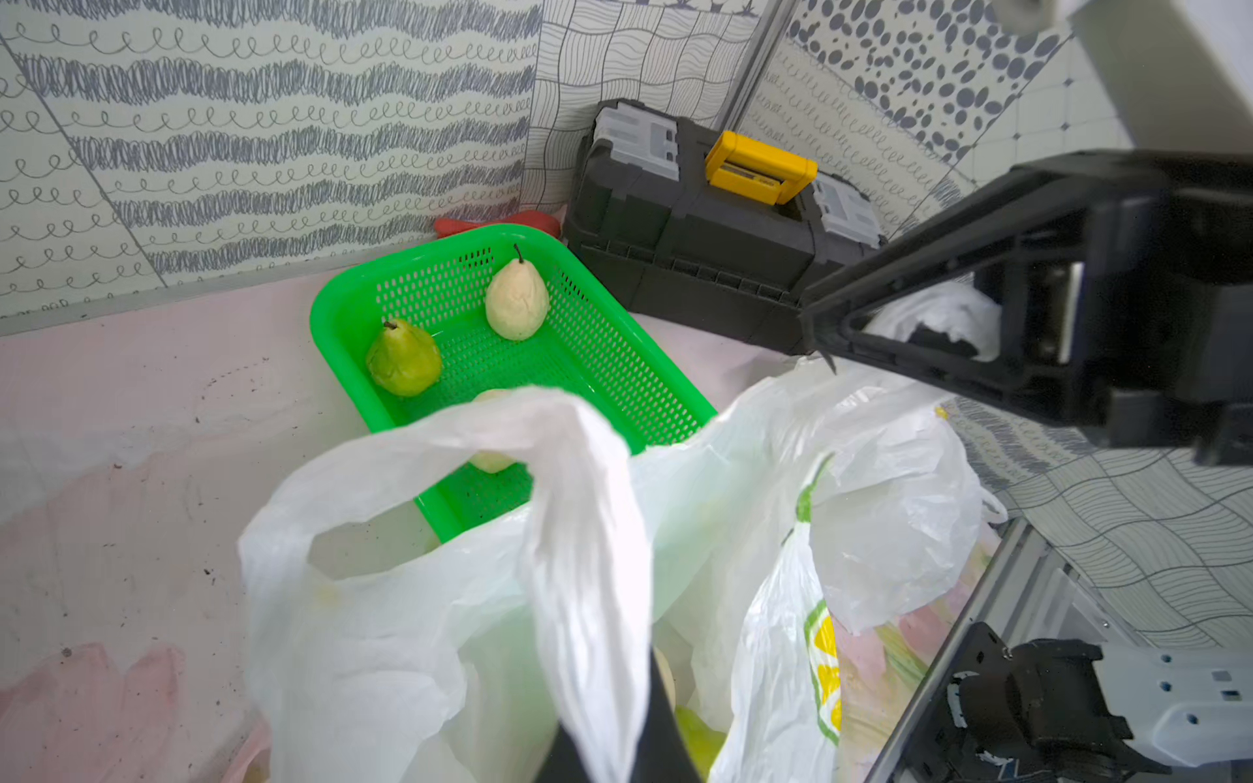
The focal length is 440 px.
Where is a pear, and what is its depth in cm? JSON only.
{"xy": [402, 360], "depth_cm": 40.6}
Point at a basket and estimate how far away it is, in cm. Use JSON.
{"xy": [589, 354], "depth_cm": 51.8}
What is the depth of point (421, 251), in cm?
44.0
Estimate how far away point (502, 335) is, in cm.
51.0
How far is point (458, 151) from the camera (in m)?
0.540
